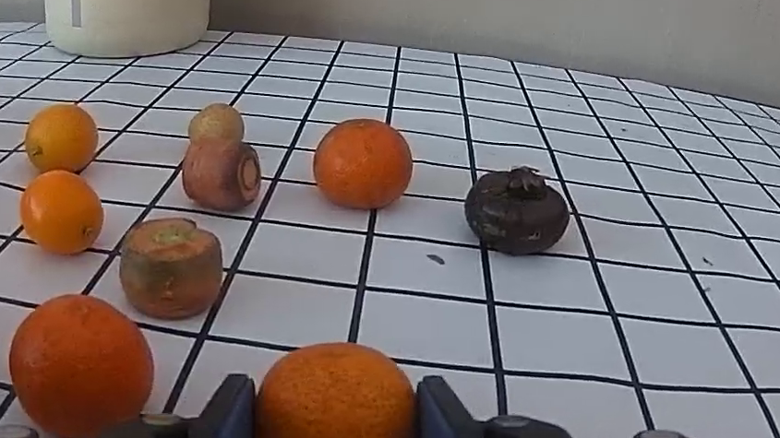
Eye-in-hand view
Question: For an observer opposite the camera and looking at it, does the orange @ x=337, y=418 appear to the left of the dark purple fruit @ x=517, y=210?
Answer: no

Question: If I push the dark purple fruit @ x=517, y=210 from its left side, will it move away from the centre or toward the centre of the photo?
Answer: away from the centre

